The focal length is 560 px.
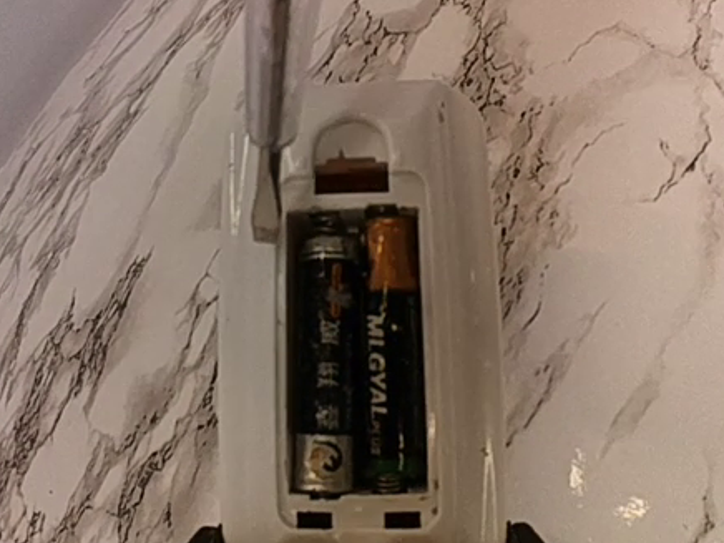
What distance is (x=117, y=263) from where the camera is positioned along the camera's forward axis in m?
0.240

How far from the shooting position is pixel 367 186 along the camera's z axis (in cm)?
9.2

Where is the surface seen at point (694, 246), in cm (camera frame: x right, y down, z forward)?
(7.9, -0.6, 11.8)

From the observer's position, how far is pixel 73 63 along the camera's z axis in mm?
457

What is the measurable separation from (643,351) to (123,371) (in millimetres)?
180

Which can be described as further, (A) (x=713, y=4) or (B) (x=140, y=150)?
(B) (x=140, y=150)

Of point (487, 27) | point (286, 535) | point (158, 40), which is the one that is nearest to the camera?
point (286, 535)

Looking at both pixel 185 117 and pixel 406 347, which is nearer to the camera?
pixel 406 347

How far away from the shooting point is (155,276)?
0.721 feet

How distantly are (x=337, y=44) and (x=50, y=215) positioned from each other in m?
0.212

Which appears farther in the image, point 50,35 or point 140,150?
point 50,35

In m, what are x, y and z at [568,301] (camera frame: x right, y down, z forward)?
(0.050, 0.007, 0.129)

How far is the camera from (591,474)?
0.108 metres

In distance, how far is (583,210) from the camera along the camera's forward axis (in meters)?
0.138

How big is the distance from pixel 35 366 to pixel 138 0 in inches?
13.98

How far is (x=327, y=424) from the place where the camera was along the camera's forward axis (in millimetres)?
84

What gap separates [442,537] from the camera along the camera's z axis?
0.257ft

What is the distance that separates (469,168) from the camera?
9.5 cm

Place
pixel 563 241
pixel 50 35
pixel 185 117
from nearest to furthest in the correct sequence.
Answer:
pixel 563 241, pixel 185 117, pixel 50 35

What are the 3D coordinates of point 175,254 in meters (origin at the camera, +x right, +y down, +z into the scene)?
(-0.076, -0.007, 0.219)

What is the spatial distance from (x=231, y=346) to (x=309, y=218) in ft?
0.080

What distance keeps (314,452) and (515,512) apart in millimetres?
56

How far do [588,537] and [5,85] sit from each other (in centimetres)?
56.2
